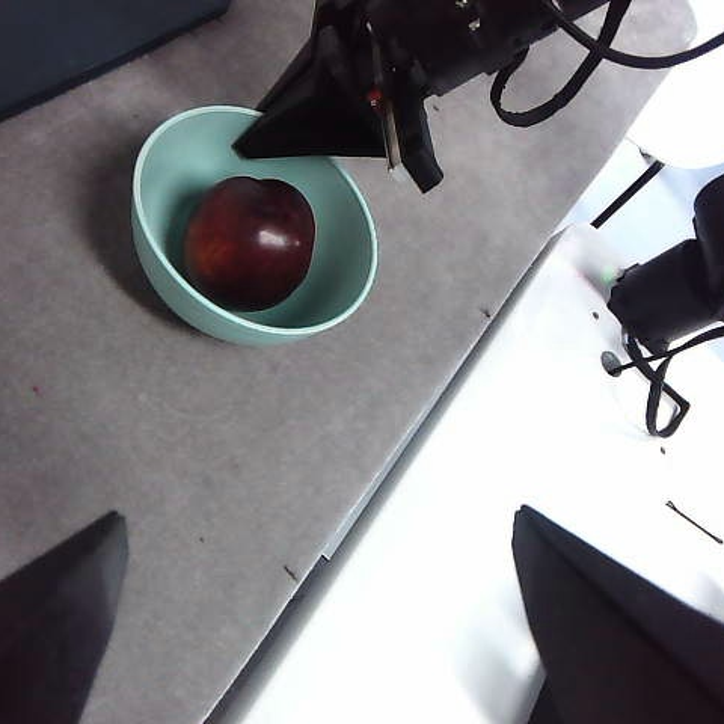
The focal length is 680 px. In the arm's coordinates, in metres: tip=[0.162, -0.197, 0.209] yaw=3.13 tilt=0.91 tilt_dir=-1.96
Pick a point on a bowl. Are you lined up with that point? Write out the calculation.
Bowl: at (163, 172)
Going straight down, the gripper lands at: (123, 632)
Error right in the picture ≈ -0.015 m (as if seen from straight overhead; perspective puts the point's pixel right of the landing spot)
Error up in the picture ≈ 0.197 m
Picture right, in the arm's axes = (cos(yaw), sin(yaw)) = (cos(3.13), sin(3.13)) = (-1.000, 0.012)
Picture up, in the arm's axes = (-sin(yaw), cos(yaw)) = (-0.012, -1.000)
Move = error right * picture right + error up * picture up = -0.015 * (-1.000, 0.012) + 0.197 * (-0.012, -1.000) = (0.013, -0.197) m
New position = tip + move = (0.162, -0.197) + (0.013, -0.197) = (0.175, -0.394) m
Distance to move = sqrt(0.013^2 + (-0.197)^2) = 0.197 m
Lined up (within 0.02 m)? 0.197 >= 0.02, so no
